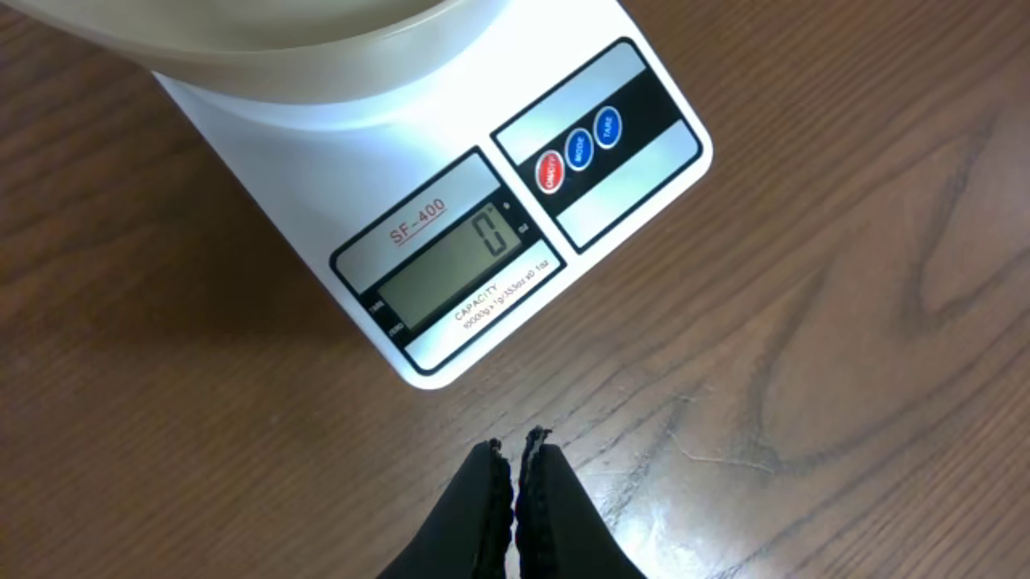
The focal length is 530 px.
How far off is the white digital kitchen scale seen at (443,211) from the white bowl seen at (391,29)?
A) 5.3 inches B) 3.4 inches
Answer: B
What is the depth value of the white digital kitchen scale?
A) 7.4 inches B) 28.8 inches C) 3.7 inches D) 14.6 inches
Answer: A
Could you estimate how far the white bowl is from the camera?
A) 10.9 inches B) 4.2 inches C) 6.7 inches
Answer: B
